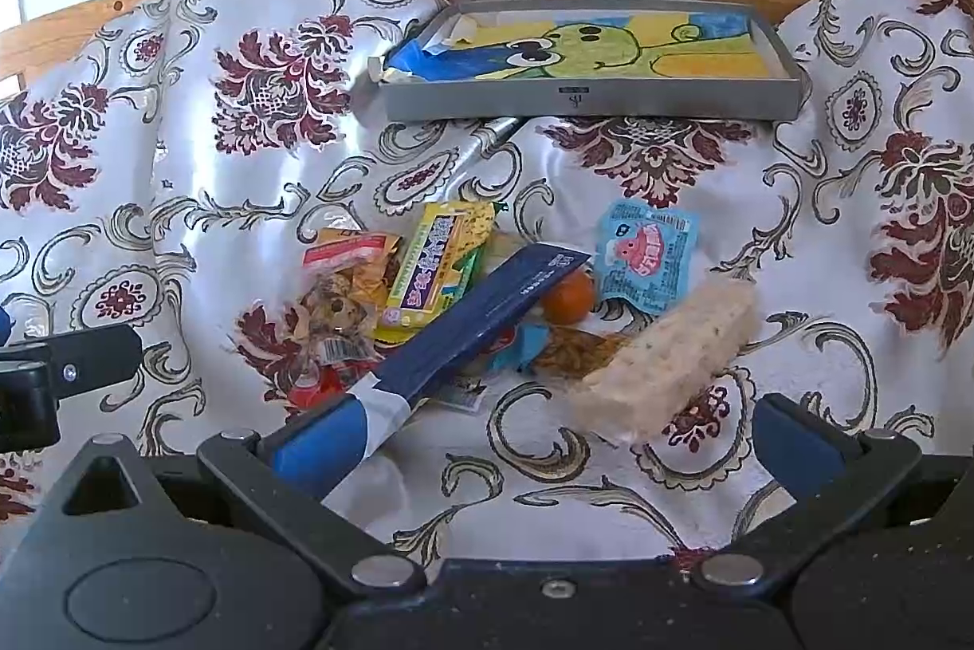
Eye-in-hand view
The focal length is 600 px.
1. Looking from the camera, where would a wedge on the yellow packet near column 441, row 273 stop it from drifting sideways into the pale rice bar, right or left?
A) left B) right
B
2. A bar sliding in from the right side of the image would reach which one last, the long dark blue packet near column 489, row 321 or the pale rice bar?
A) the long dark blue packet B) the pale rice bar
A
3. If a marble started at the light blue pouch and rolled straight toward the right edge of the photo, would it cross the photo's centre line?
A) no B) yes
A
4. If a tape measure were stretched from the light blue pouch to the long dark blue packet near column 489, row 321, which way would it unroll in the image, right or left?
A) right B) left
B
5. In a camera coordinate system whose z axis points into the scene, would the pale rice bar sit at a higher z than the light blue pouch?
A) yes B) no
B
